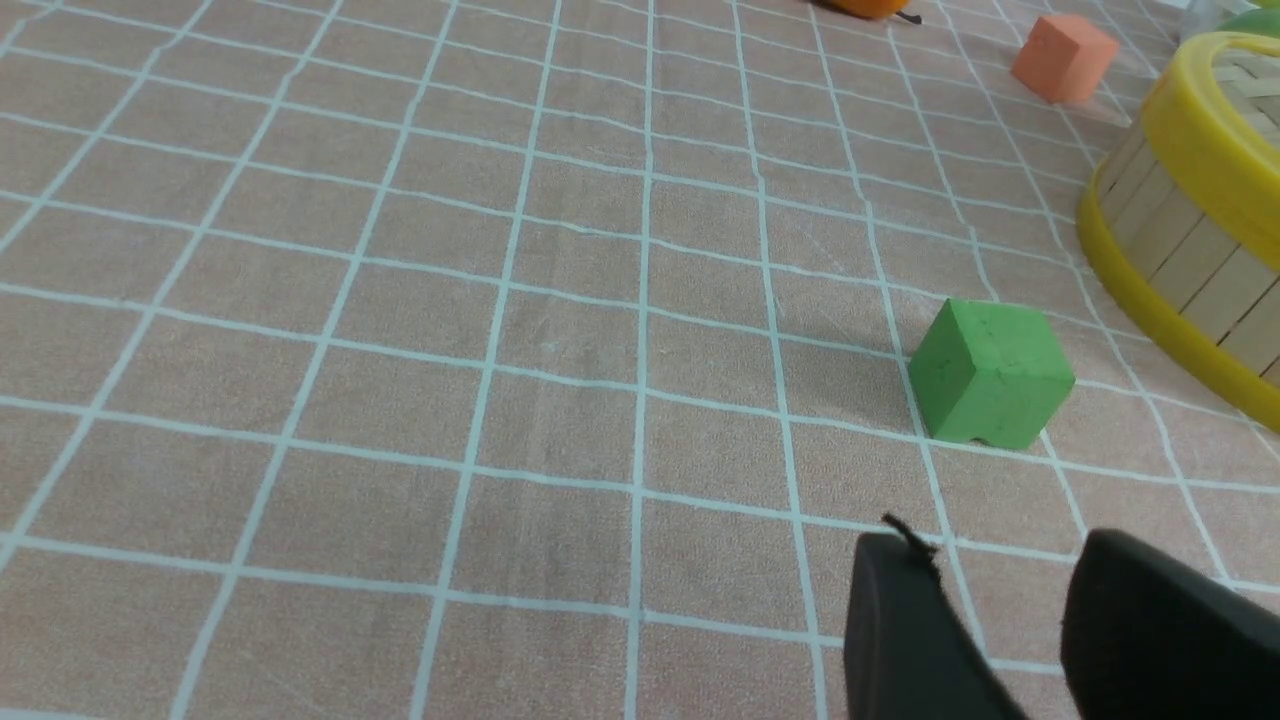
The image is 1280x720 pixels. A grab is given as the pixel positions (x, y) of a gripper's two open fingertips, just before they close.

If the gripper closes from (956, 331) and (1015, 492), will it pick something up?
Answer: Yes

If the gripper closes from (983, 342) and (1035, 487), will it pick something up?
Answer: Yes

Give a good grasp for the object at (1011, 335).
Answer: [[881, 341], [1069, 456]]

